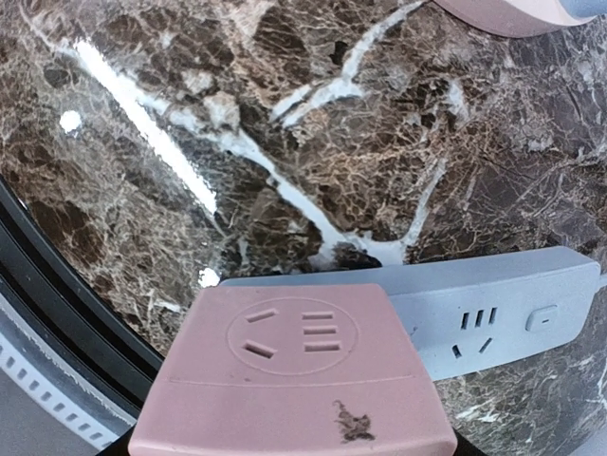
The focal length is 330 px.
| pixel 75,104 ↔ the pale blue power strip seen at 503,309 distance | 181 millimetres. |
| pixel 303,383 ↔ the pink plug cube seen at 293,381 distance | 2 millimetres. |
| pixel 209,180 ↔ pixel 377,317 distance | 73 millimetres. |
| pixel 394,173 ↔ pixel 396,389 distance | 78 millimetres. |
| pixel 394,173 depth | 113 millimetres. |
